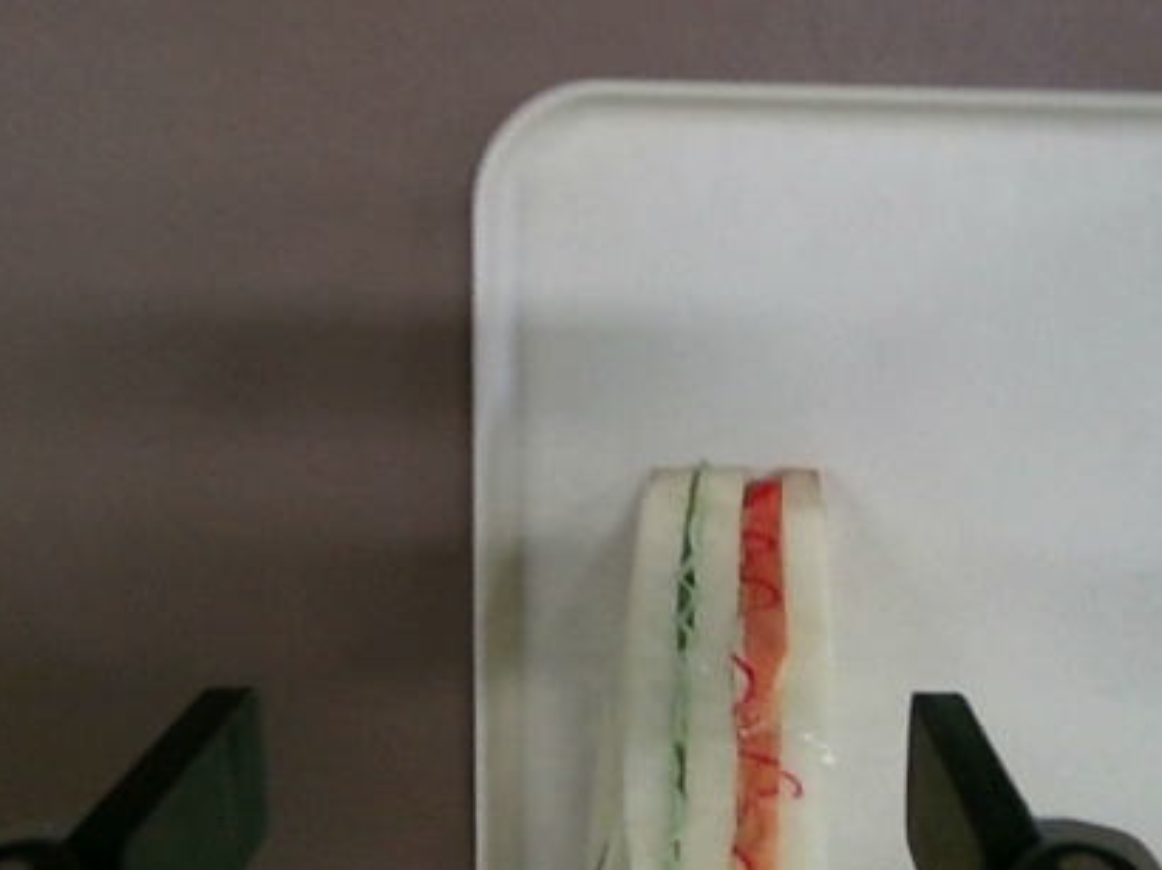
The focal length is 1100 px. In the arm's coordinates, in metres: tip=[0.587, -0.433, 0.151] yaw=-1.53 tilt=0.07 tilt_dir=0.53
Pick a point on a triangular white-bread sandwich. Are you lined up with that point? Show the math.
Triangular white-bread sandwich: at (709, 837)
Where the gripper would land: (646, 493)
Gap right in the image ≈ 0.017 m
Gap up in the image ≈ -0.061 m
Image right, in the arm's axes = (cos(yaw), sin(yaw)) = (cos(-1.53), sin(-1.53)) = (0.041, -0.999)
Image up, in the arm's axes = (-sin(yaw), cos(yaw)) = (0.999, 0.041)
Move = gap right * image right + gap up * image up = 0.017 * (0.041, -0.999) + (-0.061) * (0.999, 0.041) = (-0.060, -0.019) m
Target = tip + move = (0.587, -0.433) + (-0.060, -0.019) = (0.527, -0.452) m
Length of the move = sqrt((-0.060)^2 + (-0.019)^2) = 0.063 m
Lined up (within 0.02 m)? 0.063 >= 0.02, so no
